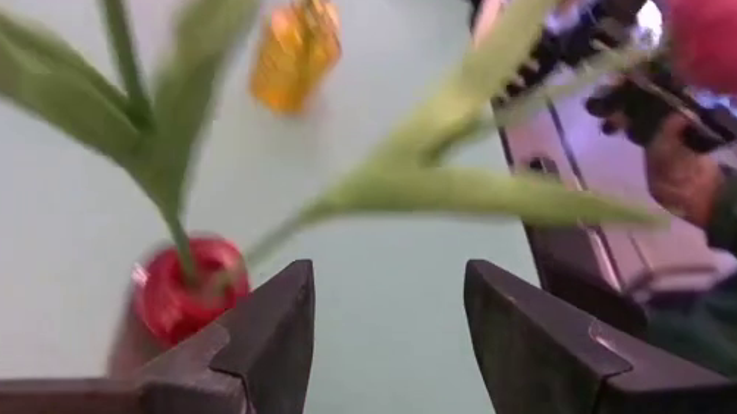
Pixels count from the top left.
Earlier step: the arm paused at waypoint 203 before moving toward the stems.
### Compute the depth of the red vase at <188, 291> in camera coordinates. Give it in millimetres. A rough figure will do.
About 189 millimetres.

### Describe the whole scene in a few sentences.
Two dark gripper fingers reach in from the bottom of the view over a pale surface. Green stems with long leaves stretch across the picture, one of them over a shiny red container at the lower left, and a blurry yellow-orange object sits near the top. At the right are dark mechanical parts and a blurry pinkish-red shape in the upper corner.

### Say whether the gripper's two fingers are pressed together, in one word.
No

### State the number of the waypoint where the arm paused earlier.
Waypoint 203

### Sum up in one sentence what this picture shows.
A close, blurry view past two gripper fingers shows leafy green stems and a red container on a pale surface, with dark equipment off to the right.

